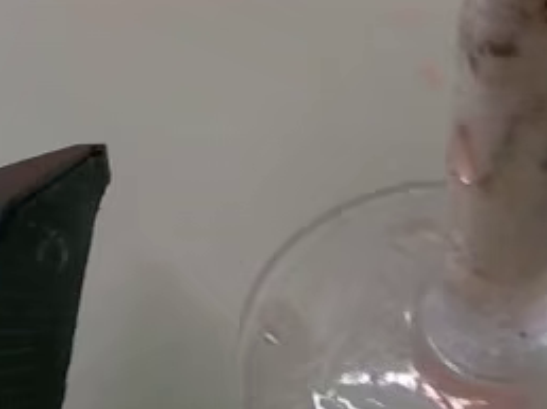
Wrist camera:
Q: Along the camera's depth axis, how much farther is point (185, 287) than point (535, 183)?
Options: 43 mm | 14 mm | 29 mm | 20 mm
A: 43 mm
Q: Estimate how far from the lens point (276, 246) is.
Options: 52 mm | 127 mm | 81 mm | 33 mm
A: 127 mm
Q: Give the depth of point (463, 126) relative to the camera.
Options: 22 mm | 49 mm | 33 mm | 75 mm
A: 75 mm
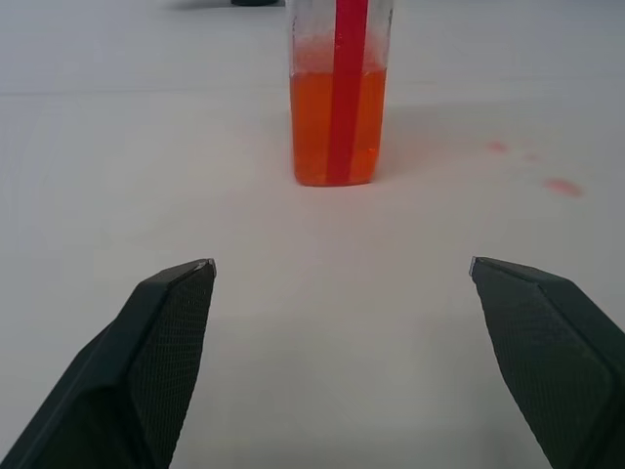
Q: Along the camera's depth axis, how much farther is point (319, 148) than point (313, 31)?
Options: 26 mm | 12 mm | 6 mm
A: 26 mm
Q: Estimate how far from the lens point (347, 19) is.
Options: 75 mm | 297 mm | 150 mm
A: 150 mm
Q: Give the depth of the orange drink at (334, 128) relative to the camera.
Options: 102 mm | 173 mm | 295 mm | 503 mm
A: 173 mm
